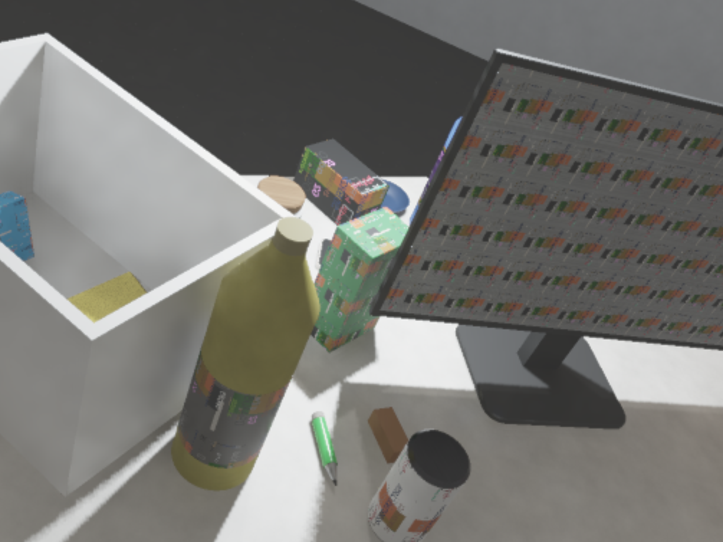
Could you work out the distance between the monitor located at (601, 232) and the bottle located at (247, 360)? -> Approx. 451 mm.
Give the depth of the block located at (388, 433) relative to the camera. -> Approx. 874 mm.
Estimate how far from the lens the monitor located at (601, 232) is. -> Approx. 882 mm.
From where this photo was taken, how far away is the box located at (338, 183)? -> Approx. 1133 mm.
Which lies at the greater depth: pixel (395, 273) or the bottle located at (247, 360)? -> Pixel (395, 273).
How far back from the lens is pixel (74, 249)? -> Approx. 947 mm.
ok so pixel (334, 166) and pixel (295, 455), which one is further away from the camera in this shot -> Pixel (334, 166).
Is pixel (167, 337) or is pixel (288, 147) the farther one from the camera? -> Pixel (288, 147).
